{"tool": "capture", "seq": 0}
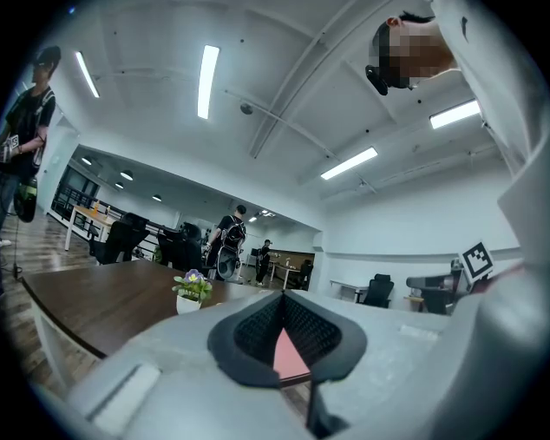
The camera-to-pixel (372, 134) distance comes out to 6 ft.
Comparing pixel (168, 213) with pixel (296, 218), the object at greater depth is pixel (168, 213).
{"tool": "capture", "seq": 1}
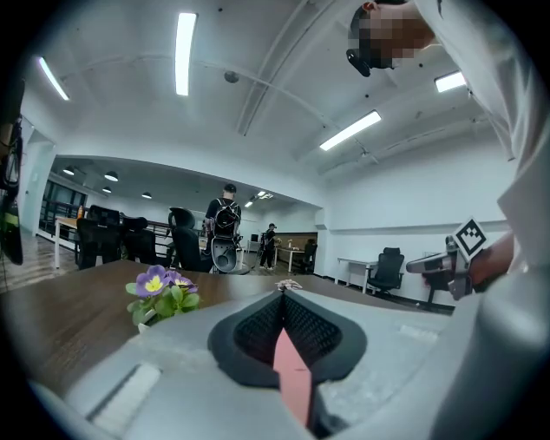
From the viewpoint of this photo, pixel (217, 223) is 5 ft away.
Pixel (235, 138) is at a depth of 9 ft.
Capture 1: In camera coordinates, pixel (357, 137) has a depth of 7 ft.
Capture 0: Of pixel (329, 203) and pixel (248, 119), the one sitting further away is pixel (329, 203).
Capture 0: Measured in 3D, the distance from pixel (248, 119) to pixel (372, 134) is 8 ft.
